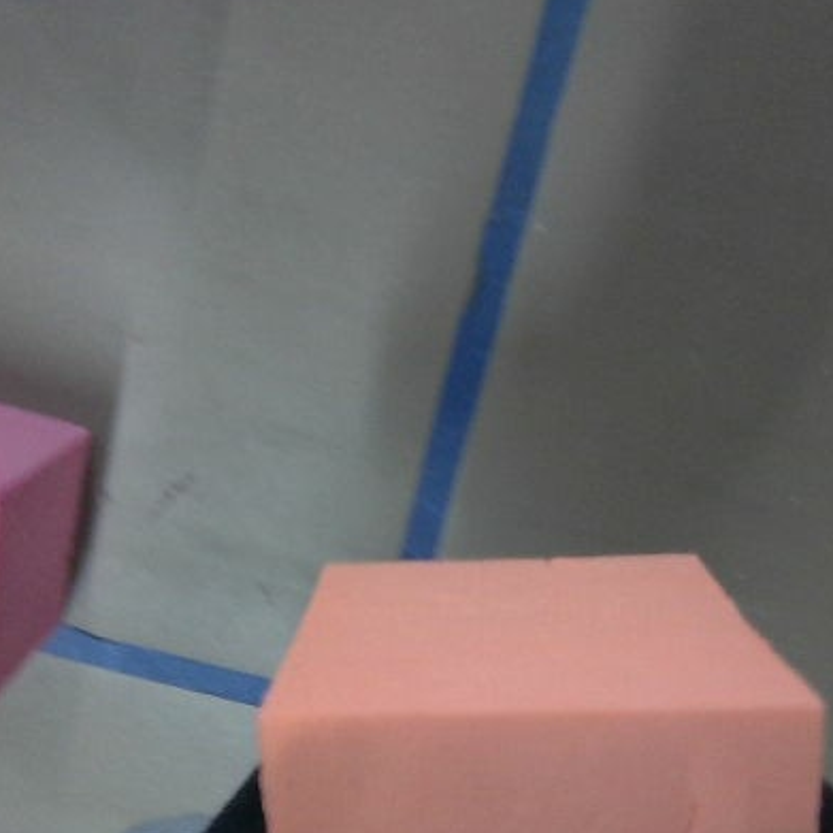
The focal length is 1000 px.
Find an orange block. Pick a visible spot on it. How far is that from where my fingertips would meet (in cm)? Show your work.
Where the fingertips would meet: at (521, 739), depth ≈ 15.9 cm
Orange block: at (544, 768), depth ≈ 11.4 cm
Forward = object depth - fingertip depth = 11.4 - 15.9 = -4.5 cm
Right of the fingertips ≈ -0.1 cm
Down from the fingertips ≈ -0.8 cm
Straight-line distance = √(forward² + right² + down²) = √((-4.5)² + (-0.1)² + (-0.8)²) = 4.6 cm
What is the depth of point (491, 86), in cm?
24.2
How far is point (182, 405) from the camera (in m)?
0.269
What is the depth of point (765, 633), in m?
0.288
